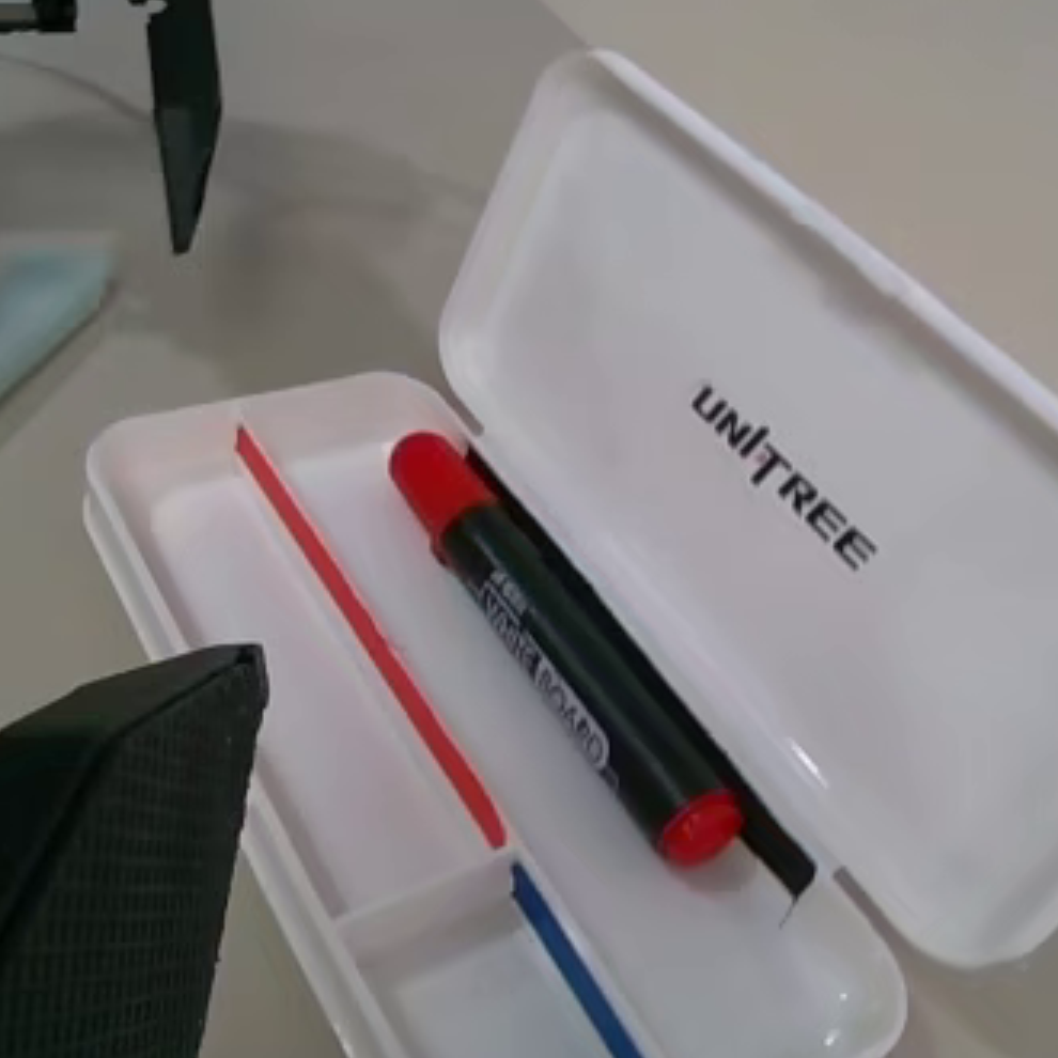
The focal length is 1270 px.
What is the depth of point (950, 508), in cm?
22.3
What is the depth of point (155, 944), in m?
0.08
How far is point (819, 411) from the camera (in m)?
0.24
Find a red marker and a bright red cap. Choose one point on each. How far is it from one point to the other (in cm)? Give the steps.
Red marker: at (623, 729), depth ≈ 25.2 cm
Bright red cap: at (431, 469), depth ≈ 30.1 cm
Offset across the image ≈ 7.2 cm
Depth offset = 30.1 - 25.2 = 4.9 cm
Distance = √(offset across the image² + depth offset²) = √(7.2² + 4.9²) = 8.7 cm
